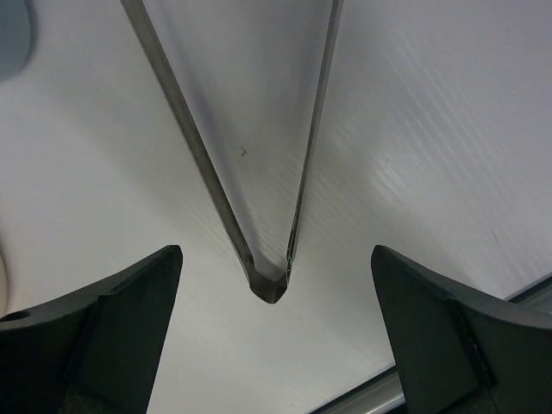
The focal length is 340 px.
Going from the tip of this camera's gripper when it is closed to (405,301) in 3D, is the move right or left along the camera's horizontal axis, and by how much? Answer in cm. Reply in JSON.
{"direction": "right", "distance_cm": 4.4}

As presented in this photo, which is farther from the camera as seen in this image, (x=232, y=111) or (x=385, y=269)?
(x=232, y=111)

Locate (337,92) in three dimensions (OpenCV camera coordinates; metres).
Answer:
(0.032, -0.064, 0.183)

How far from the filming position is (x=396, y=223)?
0.208m

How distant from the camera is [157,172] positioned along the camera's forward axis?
20.6 cm

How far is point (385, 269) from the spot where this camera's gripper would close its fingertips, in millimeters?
47

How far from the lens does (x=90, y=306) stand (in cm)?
8.3

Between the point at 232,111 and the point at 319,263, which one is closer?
the point at 232,111

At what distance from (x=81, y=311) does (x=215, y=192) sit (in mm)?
135

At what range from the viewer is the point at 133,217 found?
0.219 m

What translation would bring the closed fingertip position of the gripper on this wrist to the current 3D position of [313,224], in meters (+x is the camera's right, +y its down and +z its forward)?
(0.023, -0.011, 0.063)

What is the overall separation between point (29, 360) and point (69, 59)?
18.2cm

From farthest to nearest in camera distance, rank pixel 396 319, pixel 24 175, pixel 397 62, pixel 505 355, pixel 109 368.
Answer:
pixel 24 175 > pixel 397 62 > pixel 396 319 > pixel 109 368 > pixel 505 355

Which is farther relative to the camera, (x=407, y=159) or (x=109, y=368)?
(x=407, y=159)

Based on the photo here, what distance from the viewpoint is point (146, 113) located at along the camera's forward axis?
19.4 centimetres

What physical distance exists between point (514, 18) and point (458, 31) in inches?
1.03

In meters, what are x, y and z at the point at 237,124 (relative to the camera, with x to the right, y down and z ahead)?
(-0.024, -0.049, 0.193)

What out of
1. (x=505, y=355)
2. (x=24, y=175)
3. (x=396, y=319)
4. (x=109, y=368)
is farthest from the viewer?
(x=24, y=175)

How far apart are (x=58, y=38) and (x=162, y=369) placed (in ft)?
0.776

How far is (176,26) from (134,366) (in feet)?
0.535

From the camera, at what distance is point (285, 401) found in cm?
26.8

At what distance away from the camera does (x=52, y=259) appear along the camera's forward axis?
235 mm

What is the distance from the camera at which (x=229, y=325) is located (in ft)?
0.804

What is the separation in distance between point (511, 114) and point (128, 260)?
0.250 m

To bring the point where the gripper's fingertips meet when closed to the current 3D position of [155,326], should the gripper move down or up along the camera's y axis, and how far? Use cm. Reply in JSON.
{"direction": "down", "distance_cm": 2.2}

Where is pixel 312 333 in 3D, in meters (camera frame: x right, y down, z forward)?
(0.024, 0.088, 0.242)

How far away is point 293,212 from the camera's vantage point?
21.0 cm
